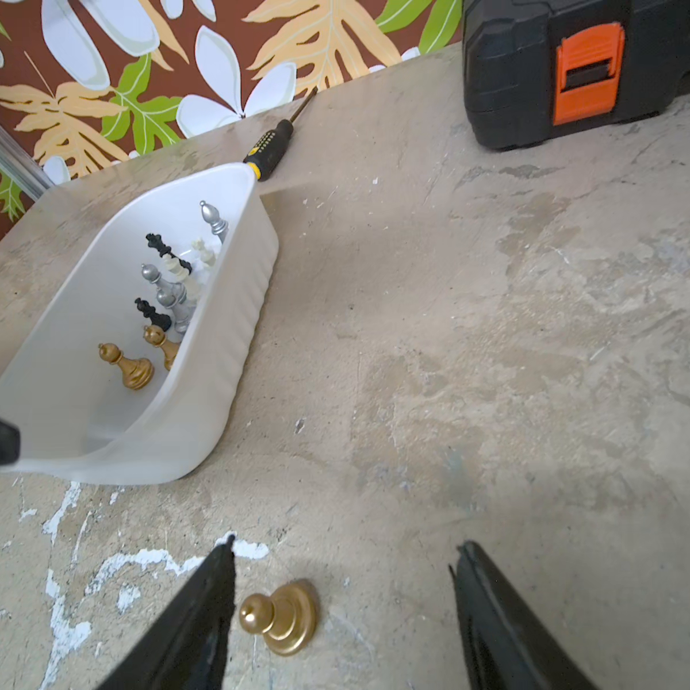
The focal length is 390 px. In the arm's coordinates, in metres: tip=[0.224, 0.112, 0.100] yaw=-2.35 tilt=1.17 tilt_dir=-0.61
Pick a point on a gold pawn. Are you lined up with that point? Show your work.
Gold pawn: pixel (135, 367)
Spot straight below the gripper: (425, 613)
Error right in the image ≈ -0.205 m
Error up in the image ≈ 0.155 m
Image right, in the arm's axes = (cos(yaw), sin(yaw)) = (cos(-2.35), sin(-2.35)) = (-0.703, -0.711)
Image up, in the arm's axes = (-sin(yaw), cos(yaw)) = (0.711, -0.703)
Move = error right × image right + error up × image up = -0.205 × (-0.703, -0.711) + 0.155 × (0.711, -0.703) = (0.254, 0.037) m
Goal = tip + move = (0.224, 0.112) + (0.254, 0.037) = (0.478, 0.149) m
Length of the move = √(0.254² + 0.037²) = 0.257 m
Lined up (within 0.02 m)? 0.257 ≥ 0.02, so no
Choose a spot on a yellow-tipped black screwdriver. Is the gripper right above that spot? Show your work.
Yellow-tipped black screwdriver: pixel (270, 147)
Spot straight below the gripper: (425, 613)
Error right in the image ≈ -0.116 m
Error up in the image ≈ 0.402 m
Image right, in the arm's axes = (cos(yaw), sin(yaw)) = (cos(-2.35), sin(-2.35)) = (-0.703, -0.711)
Image up, in the arm's axes = (-sin(yaw), cos(yaw)) = (0.711, -0.703)
Move = error right × image right + error up × image up = -0.116 × (-0.703, -0.711) + 0.402 × (0.711, -0.703) = (0.367, -0.200) m
Goal = tip + move = (0.224, 0.112) + (0.367, -0.200) = (0.591, -0.088) m
Length of the move = √(0.367² + (-0.200)²) = 0.418 m
Lined up (within 0.02 m)? 0.418 ≥ 0.02, so no
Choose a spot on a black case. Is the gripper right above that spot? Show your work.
Black case: pixel (680, 34)
Spot straight below the gripper: (425, 613)
Error right in the image ≈ 0.194 m
Error up in the image ≈ 0.256 m
Image right, in the arm's axes = (cos(yaw), sin(yaw)) = (cos(-2.35), sin(-2.35)) = (-0.703, -0.711)
Image up, in the arm's axes = (-sin(yaw), cos(yaw)) = (0.711, -0.703)
Move = error right × image right + error up × image up = 0.194 × (-0.703, -0.711) + 0.256 × (0.711, -0.703) = (0.046, -0.318) m
Goal = tip + move = (0.224, 0.112) + (0.046, -0.318) = (0.270, -0.206) m
Length of the move = √(0.046² + (-0.318)²) = 0.321 m
Lined up (within 0.02 m)? 0.321 ≥ 0.02, so no
